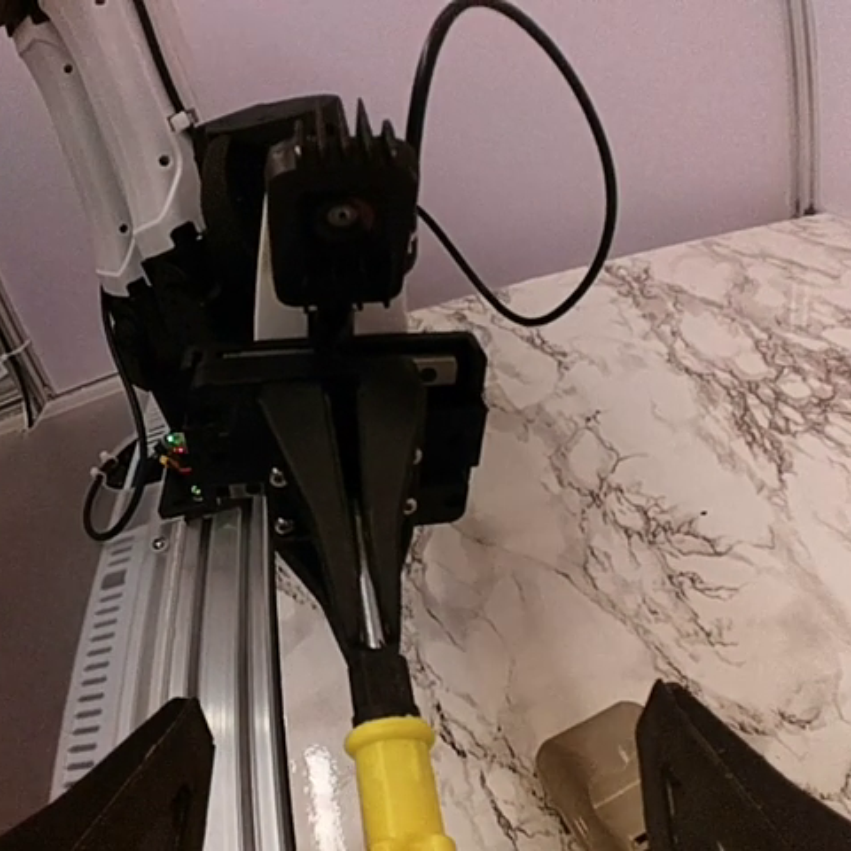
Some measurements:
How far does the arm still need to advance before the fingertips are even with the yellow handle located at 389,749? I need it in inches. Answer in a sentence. The remaining forward travel before the fingers are even with the yellow handle located at 389,749 is 0.2 inches.
